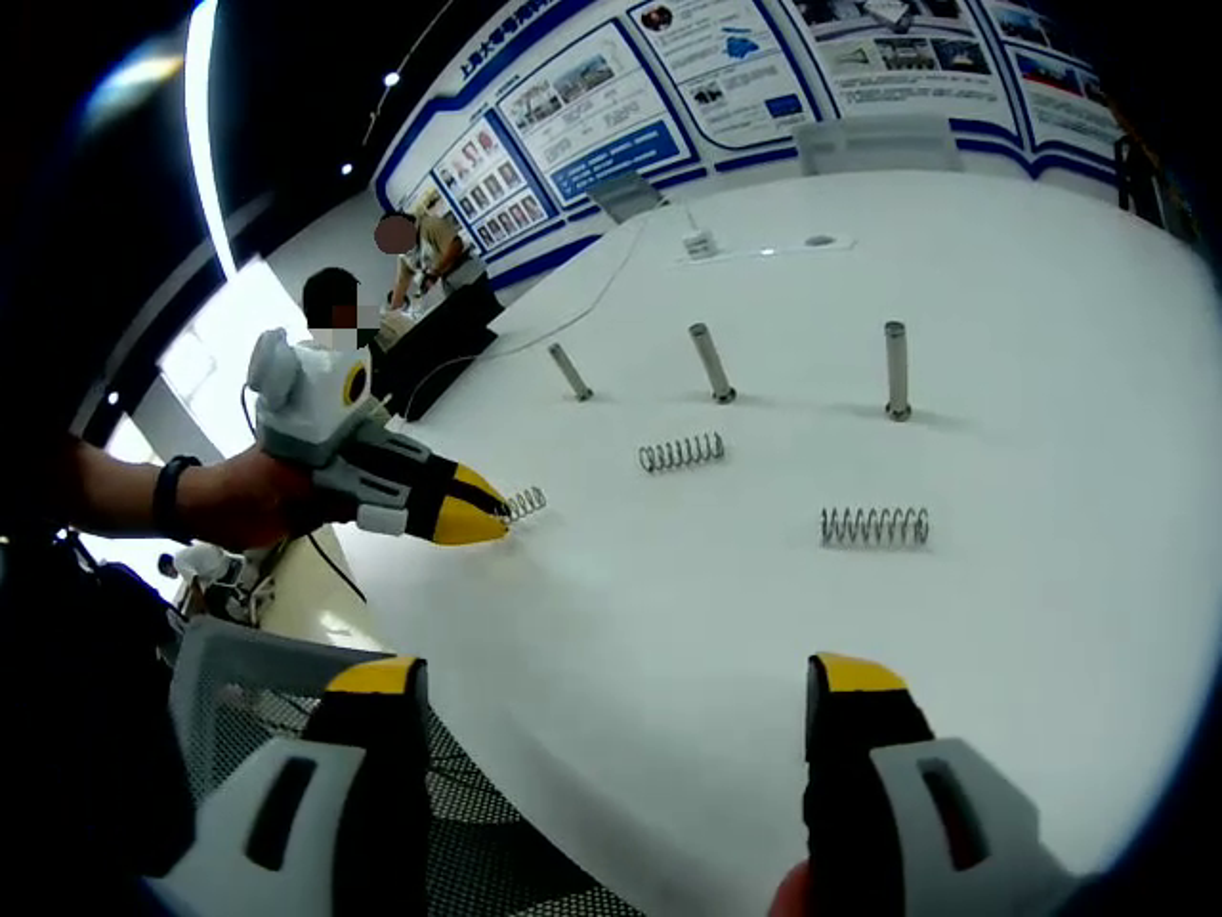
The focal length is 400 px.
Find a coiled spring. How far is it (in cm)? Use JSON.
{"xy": [694, 449], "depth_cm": 24.9}
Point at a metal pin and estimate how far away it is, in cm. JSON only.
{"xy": [722, 392], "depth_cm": 26.3}
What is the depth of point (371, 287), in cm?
349.5
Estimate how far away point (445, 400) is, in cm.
57.8
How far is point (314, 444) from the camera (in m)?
0.17
